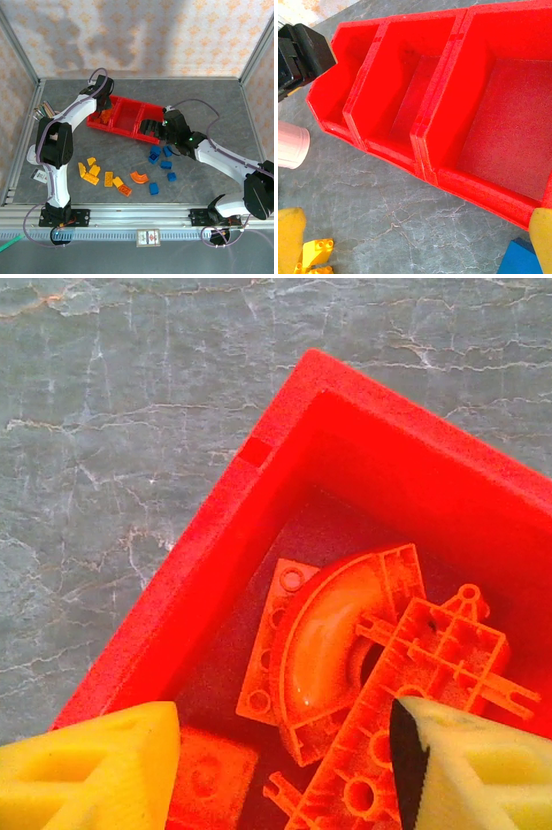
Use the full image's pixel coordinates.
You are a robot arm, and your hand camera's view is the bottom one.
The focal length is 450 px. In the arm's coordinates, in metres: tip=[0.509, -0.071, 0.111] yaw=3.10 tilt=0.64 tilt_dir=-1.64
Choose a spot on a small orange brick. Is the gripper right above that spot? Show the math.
Small orange brick: pixel (213, 778)
Spot straight below the gripper: (277, 689)
Gap right in the picture ≈ -0.024 m
Gap up in the picture ≈ -0.030 m
Picture right, in the arm's axes = (cos(yaw), sin(yaw)) = (cos(3.10), sin(3.10)) = (-0.999, 0.042)
Picture up, in the arm's axes = (-sin(yaw), cos(yaw)) = (-0.042, -0.999)
Move = gap right × picture right + gap up × picture up = -0.024 × (-0.999, 0.042) + (-0.030) × (-0.042, -0.999) = (0.025, 0.029) m
Target = tip + move = (0.509, -0.071) + (0.025, 0.029) = (0.534, -0.042) m
Distance to move = √(0.025² + 0.029²) = 0.038 m
Lined up (within 0.02 m)? 0.038 ≥ 0.02, so no
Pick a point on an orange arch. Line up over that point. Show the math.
Orange arch: pixel (331, 646)
Spot straight below the gripper: (277, 689)
Gap right in the picture ≈ 0.018 m
Gap up in the picture ≈ 0.015 m
Picture right, in the arm's axes = (cos(yaw), sin(yaw)) = (cos(3.10), sin(3.10)) = (-0.999, 0.042)
Picture up, in the arm's axes = (-sin(yaw), cos(yaw)) = (-0.042, -0.999)
Move = gap right × picture right + gap up × picture up = 0.018 × (-0.999, 0.042) + 0.015 × (-0.042, -0.999) = (-0.019, -0.014) m
Target = tip + move = (0.509, -0.071) + (-0.019, -0.014) = (0.490, -0.085) m
Distance to move = √((-0.019)² + (-0.014)²) = 0.024 m
Lined up before moving (within 0.02 m)? 0.024 ≥ 0.02, so no
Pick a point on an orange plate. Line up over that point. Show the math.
Orange plate: pixel (429, 669)
Spot straight below the gripper: (277, 689)
Gap right in the picture ≈ 0.048 m
Gap up in the picture ≈ 0.007 m
Picture right, in the arm's axes = (cos(yaw), sin(yaw)) = (cos(3.10), sin(3.10)) = (-0.999, 0.042)
Picture up, in the arm's axes = (-sin(yaw), cos(yaw)) = (-0.042, -0.999)
Move = gap right × picture right + gap up × picture up = 0.048 × (-0.999, 0.042) + 0.007 × (-0.042, -0.999) = (-0.048, -0.005) m
Target = tip + move = (0.509, -0.071) + (-0.048, -0.005) = (0.461, -0.076) m
Distance to move = √((-0.048)² + (-0.005)²) = 0.048 m
Lined up before moving (within 0.02 m)? 0.048 ≥ 0.02, so no
